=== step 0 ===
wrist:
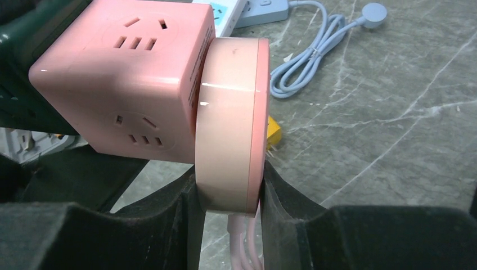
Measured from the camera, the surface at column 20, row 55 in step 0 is 8.5 cm away.
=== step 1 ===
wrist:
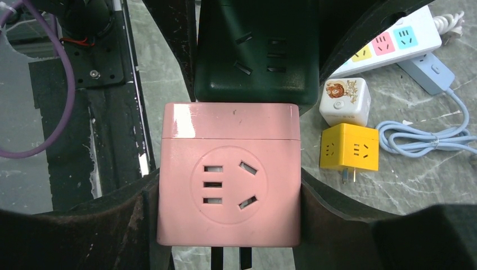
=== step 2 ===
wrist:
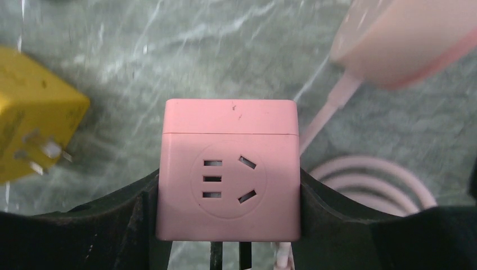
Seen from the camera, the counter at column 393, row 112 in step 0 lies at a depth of 36.4 cm.
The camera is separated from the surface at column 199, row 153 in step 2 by 9.9 cm.
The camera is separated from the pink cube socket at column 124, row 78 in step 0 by 8.5 cm.
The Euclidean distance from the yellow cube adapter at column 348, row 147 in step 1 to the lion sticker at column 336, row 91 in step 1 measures 8.3 cm.
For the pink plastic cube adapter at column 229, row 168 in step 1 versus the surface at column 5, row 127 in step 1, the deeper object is the surface at column 5, row 127 in step 1.
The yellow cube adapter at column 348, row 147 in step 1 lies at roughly 32.6 cm from the camera.
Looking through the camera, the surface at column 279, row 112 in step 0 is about 39.3 cm away.
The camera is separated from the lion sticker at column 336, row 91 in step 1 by 34.6 cm.
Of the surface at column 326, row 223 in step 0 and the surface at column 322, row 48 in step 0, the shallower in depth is the surface at column 326, row 223 in step 0.
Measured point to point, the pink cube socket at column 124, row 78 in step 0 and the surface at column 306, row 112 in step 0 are 33.2 cm apart.
